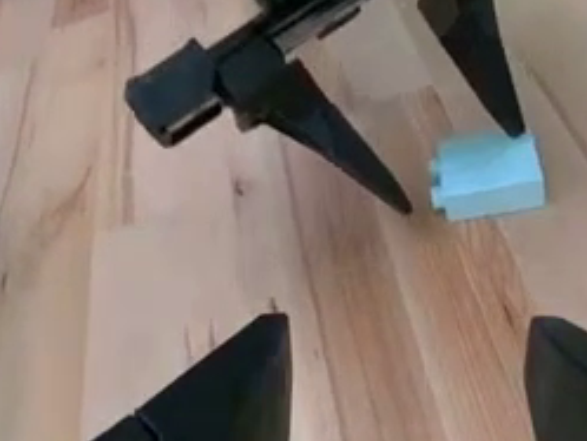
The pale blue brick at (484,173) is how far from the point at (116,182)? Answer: 0.190 meters.
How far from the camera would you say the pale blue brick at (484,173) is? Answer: 0.298 meters.
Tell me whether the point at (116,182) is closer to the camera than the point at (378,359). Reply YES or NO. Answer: NO.
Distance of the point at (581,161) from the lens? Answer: 0.305 meters.
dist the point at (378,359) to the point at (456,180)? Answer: 0.079 meters.
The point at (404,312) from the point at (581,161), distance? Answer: 0.099 meters.
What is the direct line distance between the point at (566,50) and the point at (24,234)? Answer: 0.279 meters.
